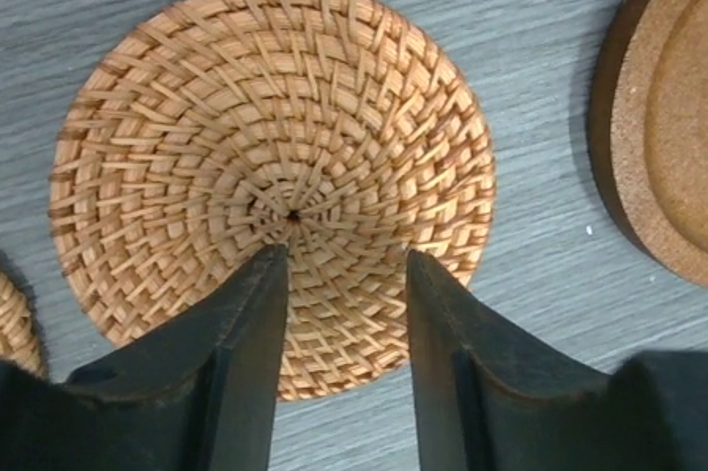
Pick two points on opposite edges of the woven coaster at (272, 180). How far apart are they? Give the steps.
Real size ≈ 9.8 cm
Opposite edges: (68, 115), (483, 249)
Size in the image = √((483 − 68)² + (249 − 115)²) = 436 px
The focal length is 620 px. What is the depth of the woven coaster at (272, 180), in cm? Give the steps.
Depth = focal length × real size ÷ size in the image = 620 × 9.8 ÷ 436 = 13.9 cm
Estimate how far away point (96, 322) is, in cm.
14.0
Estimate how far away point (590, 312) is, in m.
0.181
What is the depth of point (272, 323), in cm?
12.5
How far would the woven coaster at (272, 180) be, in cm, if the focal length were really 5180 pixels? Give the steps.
Depth = focal length × real size ÷ size in the image = 5180 × 9.8 ÷ 436 = 116.4 cm
